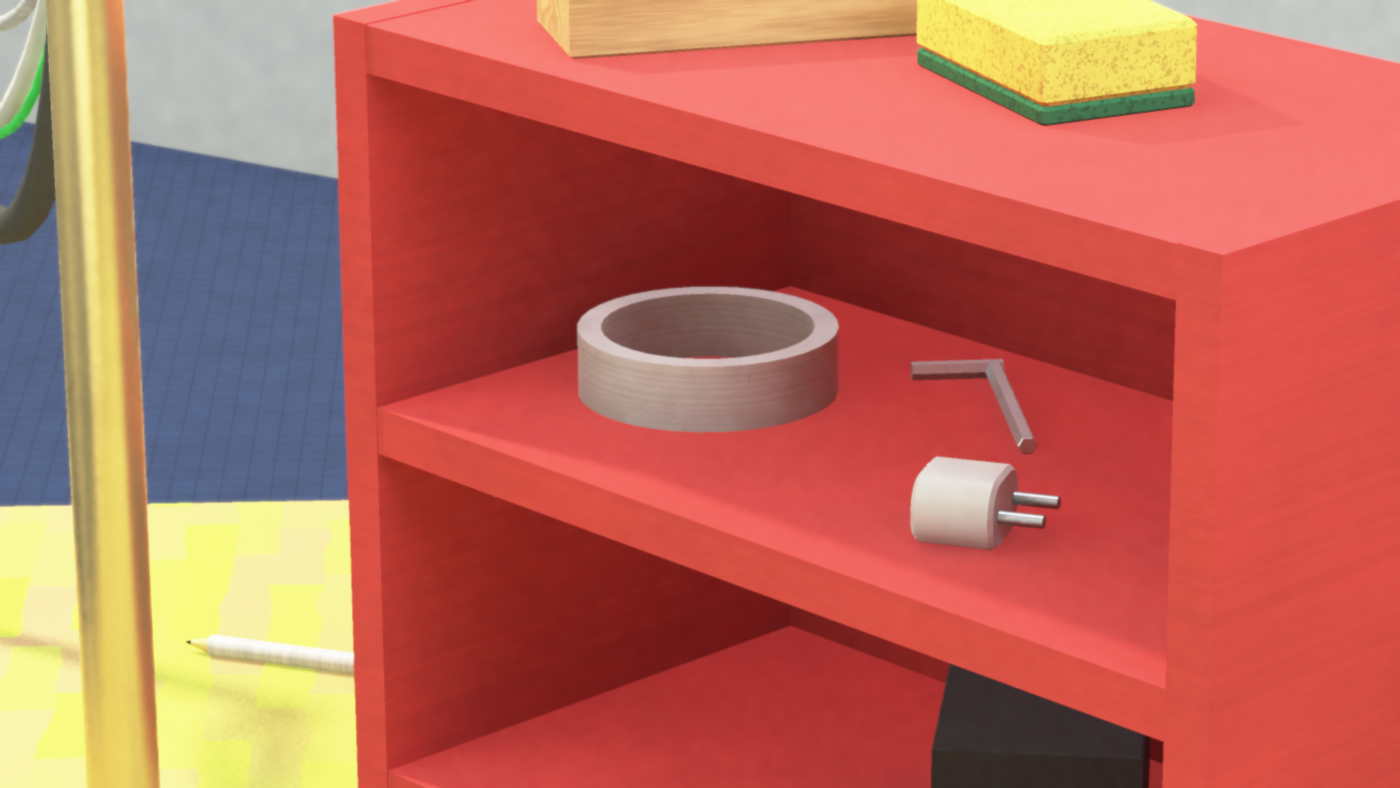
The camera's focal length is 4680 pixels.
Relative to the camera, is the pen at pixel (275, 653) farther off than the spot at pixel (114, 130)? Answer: Yes
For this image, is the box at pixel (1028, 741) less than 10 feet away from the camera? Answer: Yes
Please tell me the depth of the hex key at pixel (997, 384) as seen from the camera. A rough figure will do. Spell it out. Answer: Five feet
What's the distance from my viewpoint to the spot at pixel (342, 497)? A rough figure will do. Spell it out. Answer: Sixteen feet
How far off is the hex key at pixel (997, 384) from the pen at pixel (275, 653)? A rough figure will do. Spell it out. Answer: One foot
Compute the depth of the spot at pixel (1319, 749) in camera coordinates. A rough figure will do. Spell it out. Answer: Five feet
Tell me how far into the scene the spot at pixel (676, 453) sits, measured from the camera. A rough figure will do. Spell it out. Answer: Five feet
